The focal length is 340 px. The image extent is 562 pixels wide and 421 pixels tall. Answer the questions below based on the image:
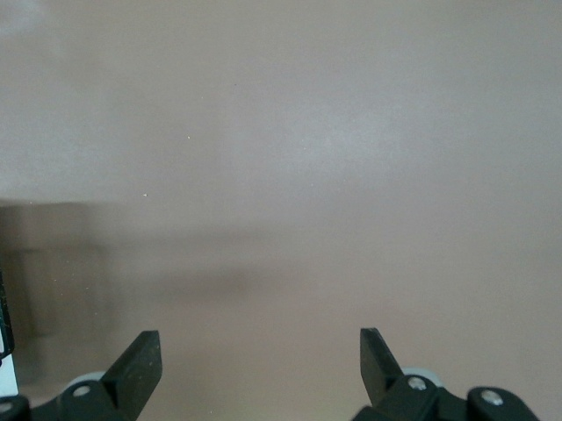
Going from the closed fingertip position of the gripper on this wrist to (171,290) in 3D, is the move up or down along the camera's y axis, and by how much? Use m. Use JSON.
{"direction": "down", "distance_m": 0.094}

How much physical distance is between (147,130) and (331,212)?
37.7 cm

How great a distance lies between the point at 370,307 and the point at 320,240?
164 mm

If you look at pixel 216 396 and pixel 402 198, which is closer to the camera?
pixel 402 198

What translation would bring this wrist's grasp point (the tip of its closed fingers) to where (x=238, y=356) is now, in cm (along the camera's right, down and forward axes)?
(-7.8, 22.7, 50.7)

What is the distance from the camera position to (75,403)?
98mm

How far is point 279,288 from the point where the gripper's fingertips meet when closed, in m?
0.501

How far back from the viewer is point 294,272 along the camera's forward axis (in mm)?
654

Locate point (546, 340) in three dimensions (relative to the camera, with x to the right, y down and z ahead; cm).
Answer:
(51.8, 25.4, 66.2)

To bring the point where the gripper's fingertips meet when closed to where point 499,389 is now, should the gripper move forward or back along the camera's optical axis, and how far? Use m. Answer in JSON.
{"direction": "back", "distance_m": 0.064}

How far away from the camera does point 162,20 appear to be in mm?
609

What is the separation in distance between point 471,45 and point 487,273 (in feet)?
1.398

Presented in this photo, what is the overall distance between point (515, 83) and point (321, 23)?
1.217 feet

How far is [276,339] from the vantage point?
66.7 cm

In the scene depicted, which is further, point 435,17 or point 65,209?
point 65,209

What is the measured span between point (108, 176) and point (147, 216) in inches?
4.11

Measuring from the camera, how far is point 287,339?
66.7cm

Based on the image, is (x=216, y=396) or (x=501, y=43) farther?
(x=216, y=396)

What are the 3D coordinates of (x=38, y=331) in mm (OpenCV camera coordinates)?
(-487, 237, 668)

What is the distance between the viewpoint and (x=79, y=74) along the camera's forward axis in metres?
0.619

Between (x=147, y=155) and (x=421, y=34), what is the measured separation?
54.9 cm

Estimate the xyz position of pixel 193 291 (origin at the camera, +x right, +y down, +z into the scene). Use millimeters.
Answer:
(-174, 155, 659)

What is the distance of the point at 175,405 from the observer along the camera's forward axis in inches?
26.85

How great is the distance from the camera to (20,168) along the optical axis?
2.089 ft

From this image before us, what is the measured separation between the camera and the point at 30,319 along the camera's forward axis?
66.5cm
